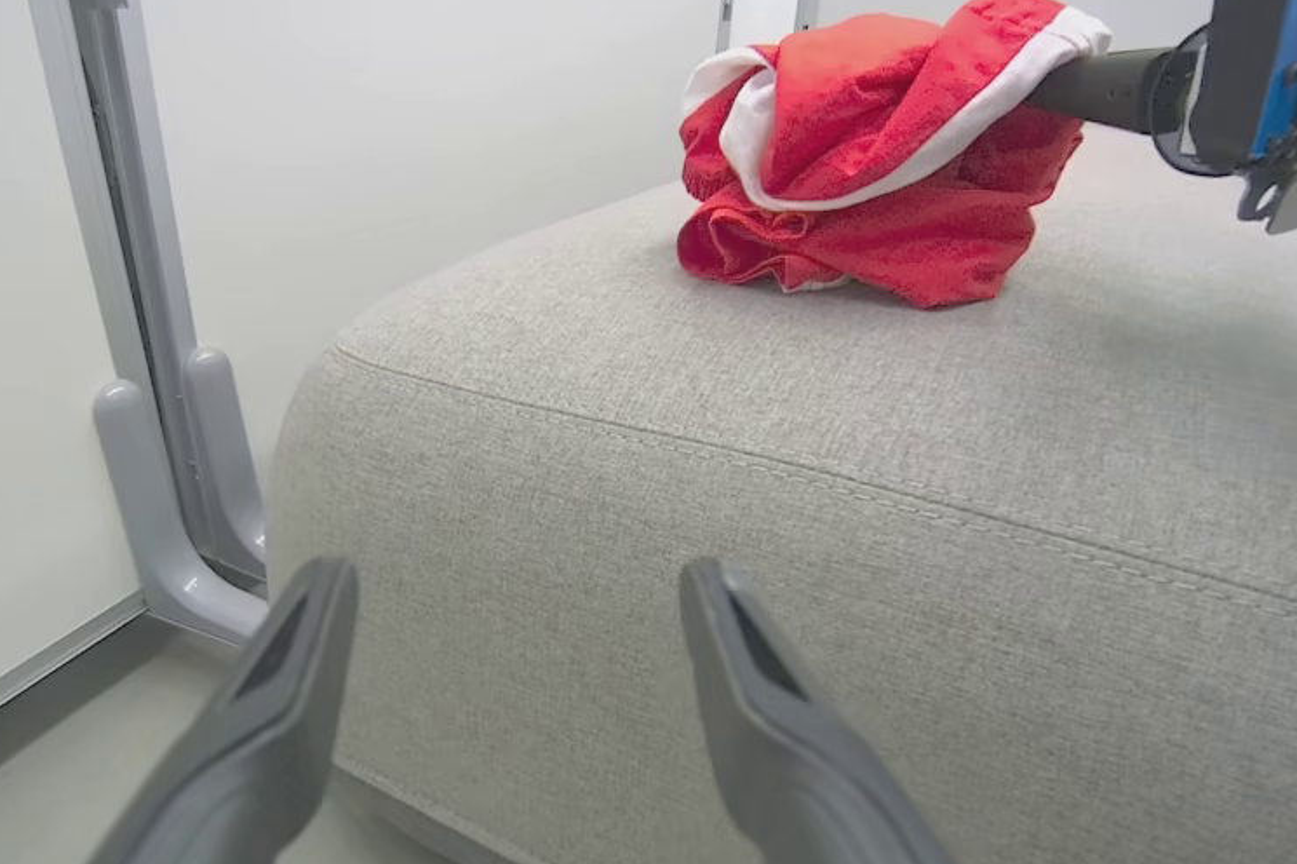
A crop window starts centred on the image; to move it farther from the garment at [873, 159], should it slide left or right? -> left
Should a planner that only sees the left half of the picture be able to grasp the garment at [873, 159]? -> no
